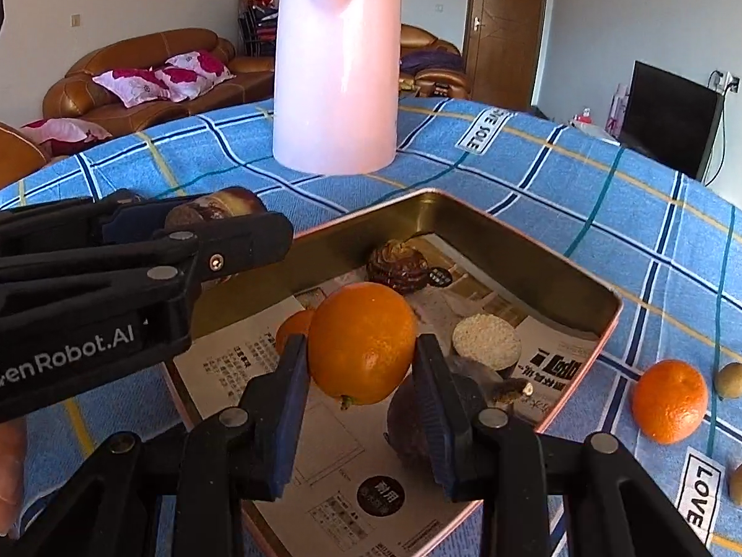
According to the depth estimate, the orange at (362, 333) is 10.7 cm from the camera.
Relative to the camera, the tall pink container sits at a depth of 28.2 cm.
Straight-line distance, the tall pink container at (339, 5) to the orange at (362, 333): 29.2 cm.
